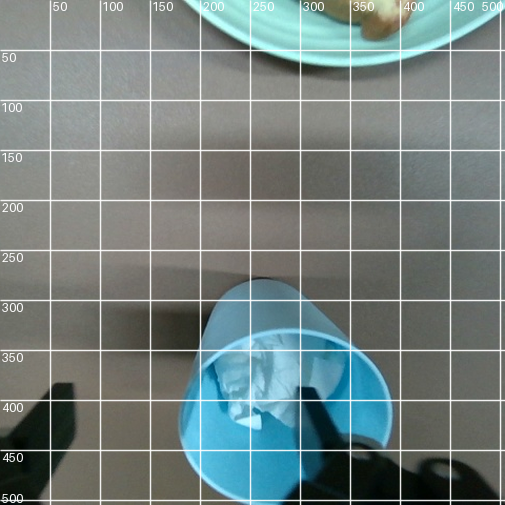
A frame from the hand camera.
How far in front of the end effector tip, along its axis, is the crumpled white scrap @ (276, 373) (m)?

Something like 0.023 metres.

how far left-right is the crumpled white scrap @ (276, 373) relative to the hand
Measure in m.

That's 0.040 metres right.

